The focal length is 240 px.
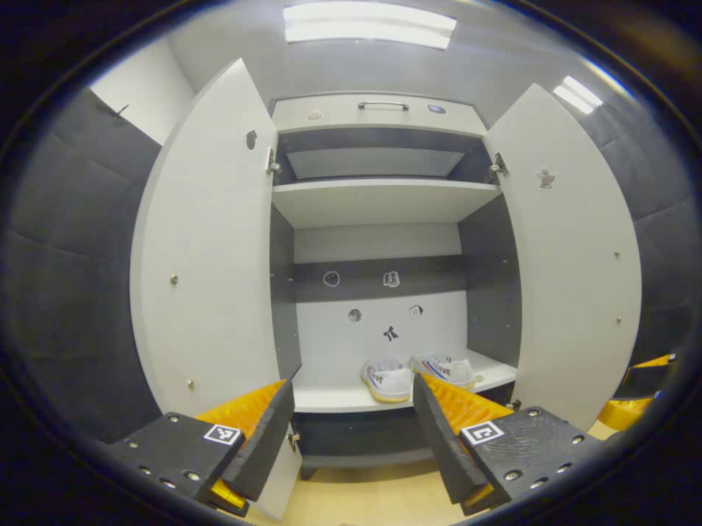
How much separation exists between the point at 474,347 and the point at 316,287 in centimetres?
51.4

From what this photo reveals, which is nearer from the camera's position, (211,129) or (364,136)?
(211,129)

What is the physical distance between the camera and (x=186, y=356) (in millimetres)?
153

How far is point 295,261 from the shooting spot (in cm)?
68.0

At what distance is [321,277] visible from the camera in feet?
2.210

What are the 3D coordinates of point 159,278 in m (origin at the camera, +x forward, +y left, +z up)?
(0.136, 0.148, -0.013)

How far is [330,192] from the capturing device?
1.520ft

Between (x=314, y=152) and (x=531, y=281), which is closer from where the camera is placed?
(x=531, y=281)

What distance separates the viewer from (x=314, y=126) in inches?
16.86

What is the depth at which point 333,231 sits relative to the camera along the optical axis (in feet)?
2.278

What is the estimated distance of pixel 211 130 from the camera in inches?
7.39

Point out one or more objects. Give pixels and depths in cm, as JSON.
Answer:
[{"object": "handle", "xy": [382, 106], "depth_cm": 43.6}]

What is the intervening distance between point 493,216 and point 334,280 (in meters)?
0.475

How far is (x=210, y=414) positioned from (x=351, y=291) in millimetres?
593

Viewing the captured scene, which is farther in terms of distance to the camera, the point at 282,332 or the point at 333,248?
the point at 333,248

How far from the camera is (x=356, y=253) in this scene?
0.683m

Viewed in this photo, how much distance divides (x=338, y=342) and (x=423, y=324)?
0.855 feet

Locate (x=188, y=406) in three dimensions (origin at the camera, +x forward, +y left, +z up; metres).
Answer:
(0.128, 0.143, -0.142)
